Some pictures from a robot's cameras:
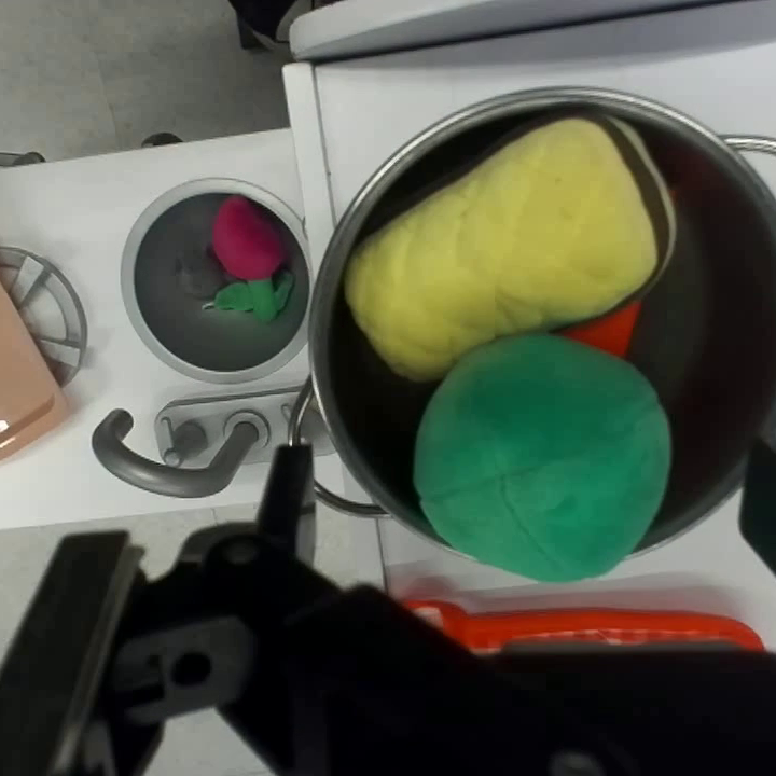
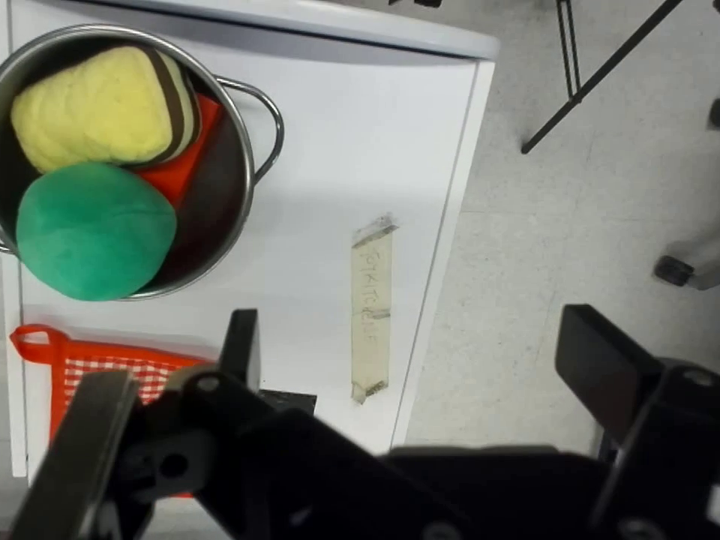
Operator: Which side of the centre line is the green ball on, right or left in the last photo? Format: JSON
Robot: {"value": "left"}
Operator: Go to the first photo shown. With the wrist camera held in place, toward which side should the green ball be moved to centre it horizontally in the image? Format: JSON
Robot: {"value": "left"}
